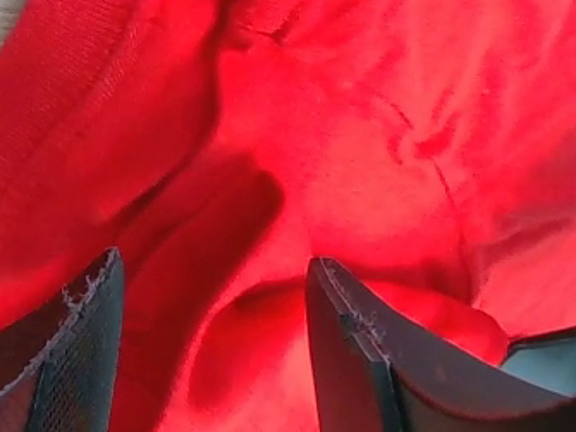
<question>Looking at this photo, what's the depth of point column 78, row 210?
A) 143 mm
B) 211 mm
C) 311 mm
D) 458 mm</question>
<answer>A</answer>
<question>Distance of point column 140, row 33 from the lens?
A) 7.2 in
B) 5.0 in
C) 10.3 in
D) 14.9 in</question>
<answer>B</answer>
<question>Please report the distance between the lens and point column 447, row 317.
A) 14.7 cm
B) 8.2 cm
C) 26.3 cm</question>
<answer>C</answer>
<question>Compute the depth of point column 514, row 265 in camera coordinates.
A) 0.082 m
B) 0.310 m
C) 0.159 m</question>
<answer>B</answer>
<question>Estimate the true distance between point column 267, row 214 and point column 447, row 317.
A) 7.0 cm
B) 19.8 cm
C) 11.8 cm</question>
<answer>C</answer>
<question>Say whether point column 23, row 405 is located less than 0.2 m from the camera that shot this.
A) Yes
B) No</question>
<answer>A</answer>
